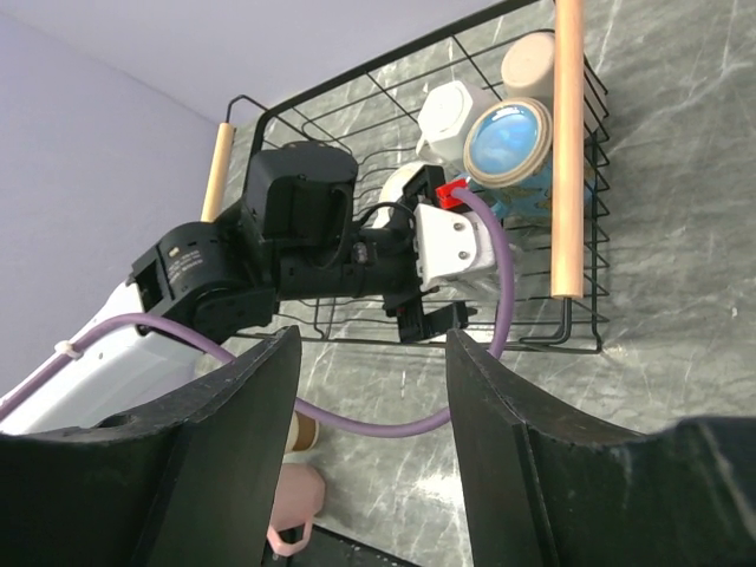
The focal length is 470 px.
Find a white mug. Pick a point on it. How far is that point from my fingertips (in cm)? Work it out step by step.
Where the fingertips would meet: at (370, 338), depth ≈ 14.9 cm
White mug: at (455, 112), depth ≈ 43.9 cm
Forward = object depth − fingertip depth = 43.9 − 14.9 = 29.0 cm
Right of the fingertips ≈ 7.0 cm
Down from the fingertips ≈ -17.8 cm
Straight-line distance = √(forward² + right² + down²) = √(29.0² + 7.0² + (-17.8)²) = 34.7 cm
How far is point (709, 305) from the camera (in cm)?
39.4
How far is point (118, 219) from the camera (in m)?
0.85
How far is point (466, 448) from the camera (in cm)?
10.8
